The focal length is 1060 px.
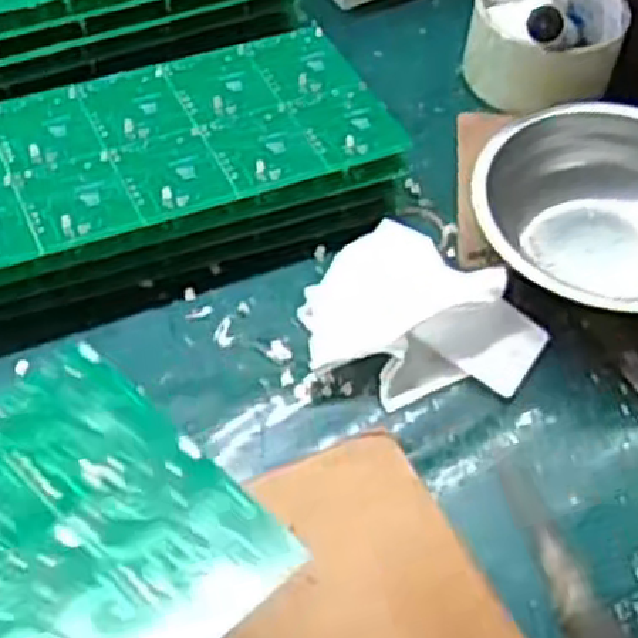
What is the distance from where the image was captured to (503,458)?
0.45 meters

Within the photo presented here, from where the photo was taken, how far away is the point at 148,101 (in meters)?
0.52

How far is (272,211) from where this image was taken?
498 millimetres

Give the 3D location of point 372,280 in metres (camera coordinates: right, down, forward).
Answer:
(0.025, -0.018, 0.485)

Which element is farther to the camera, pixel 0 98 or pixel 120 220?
pixel 0 98

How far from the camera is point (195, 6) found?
546mm

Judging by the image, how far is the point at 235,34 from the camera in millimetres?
583

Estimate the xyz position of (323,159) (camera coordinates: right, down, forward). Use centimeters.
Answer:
(0.2, -7.5, 49.4)

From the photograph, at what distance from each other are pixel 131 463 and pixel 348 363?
165 mm

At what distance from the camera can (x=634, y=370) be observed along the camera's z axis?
0.48 m

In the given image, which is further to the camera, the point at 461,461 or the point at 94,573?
the point at 461,461

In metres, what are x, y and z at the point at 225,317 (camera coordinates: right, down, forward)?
(-0.043, -0.001, 0.485)

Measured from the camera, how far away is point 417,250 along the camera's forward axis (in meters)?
0.50

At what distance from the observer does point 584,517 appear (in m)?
0.43

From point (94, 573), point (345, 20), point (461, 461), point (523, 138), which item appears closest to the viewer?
point (94, 573)

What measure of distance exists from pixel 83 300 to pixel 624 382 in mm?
248

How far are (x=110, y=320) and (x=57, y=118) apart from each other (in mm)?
106

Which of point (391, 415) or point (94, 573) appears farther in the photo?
point (391, 415)

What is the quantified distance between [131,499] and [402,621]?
0.12m

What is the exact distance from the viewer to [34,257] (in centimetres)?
44.7

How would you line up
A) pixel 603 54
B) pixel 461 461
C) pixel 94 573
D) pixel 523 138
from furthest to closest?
pixel 603 54, pixel 523 138, pixel 461 461, pixel 94 573

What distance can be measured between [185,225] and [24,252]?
75 millimetres

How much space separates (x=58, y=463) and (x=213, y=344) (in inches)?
6.58
